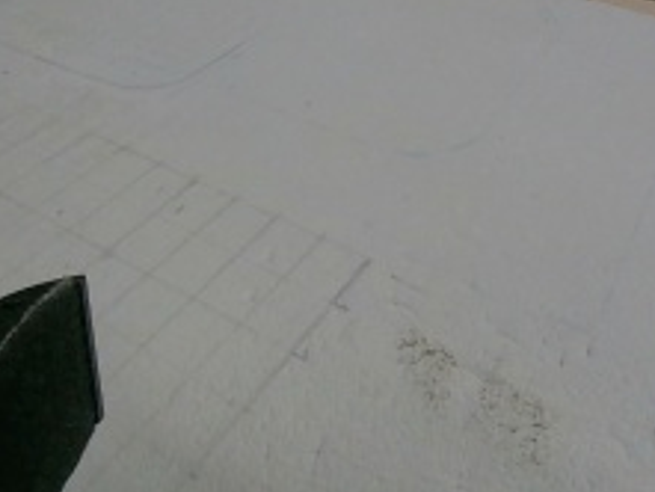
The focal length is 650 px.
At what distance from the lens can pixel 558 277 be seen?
0.222m

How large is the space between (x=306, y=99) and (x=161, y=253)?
0.373 feet

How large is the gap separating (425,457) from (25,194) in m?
0.178

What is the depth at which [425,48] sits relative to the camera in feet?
1.104

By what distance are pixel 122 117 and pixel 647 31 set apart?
0.282 meters

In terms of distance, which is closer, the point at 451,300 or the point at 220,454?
the point at 220,454

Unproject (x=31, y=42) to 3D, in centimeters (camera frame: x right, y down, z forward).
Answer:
(-15.2, -10.4, 33.1)

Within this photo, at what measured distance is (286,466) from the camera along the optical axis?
0.168 metres

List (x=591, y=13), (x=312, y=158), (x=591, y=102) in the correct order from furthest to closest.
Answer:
(x=591, y=13), (x=591, y=102), (x=312, y=158)

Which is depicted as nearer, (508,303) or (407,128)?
(508,303)

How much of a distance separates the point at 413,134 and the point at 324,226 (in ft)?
0.234

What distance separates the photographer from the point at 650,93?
1.024 ft

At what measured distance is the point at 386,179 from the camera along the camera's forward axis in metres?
0.258

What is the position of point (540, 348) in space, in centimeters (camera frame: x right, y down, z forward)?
(6.6, 3.2, 19.9)

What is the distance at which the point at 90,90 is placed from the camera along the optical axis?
30.0cm

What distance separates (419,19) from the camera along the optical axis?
1.183 feet

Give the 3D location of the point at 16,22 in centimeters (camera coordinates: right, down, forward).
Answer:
(-16.7, -12.0, 34.7)

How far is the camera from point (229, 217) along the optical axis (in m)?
0.238

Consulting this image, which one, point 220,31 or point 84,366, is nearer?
point 84,366

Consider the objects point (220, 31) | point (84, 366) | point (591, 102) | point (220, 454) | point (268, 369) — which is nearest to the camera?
point (84, 366)

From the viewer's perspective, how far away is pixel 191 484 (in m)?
0.163

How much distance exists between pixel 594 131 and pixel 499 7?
0.412ft

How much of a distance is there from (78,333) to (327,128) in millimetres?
204
